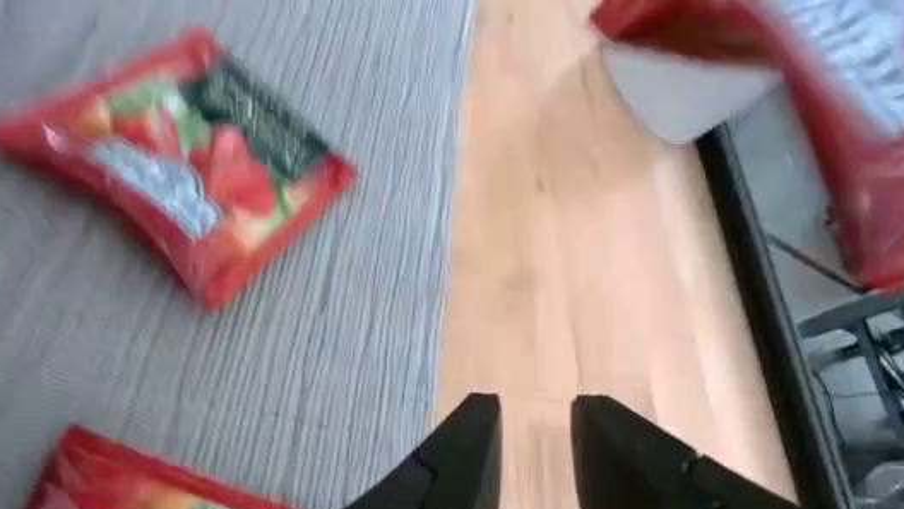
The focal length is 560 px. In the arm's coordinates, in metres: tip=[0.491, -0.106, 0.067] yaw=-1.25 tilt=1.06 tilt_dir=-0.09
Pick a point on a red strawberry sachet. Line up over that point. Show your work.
Red strawberry sachet: at (173, 137)
Where the gripper would land: (375, 483)
Error right in the picture ≈ -0.079 m
Error up in the picture ≈ 0.080 m
Picture right, in the arm's axes = (cos(yaw), sin(yaw)) = (cos(-1.25), sin(-1.25)) = (0.315, -0.949)
Picture up, in the arm's axes = (-sin(yaw), cos(yaw)) = (0.949, 0.315)
Move = error right · picture right + error up · picture up = -0.079 · (0.315, -0.949) + 0.080 · (0.949, 0.315) = (0.051, 0.100) m
Target = tip + move = (0.491, -0.106) + (0.051, 0.100) = (0.542, -0.006) m
Distance to move = √(0.051² + 0.100²) = 0.112 m
Lined up already (within 0.02 m)? 0.112 ≥ 0.02, so no
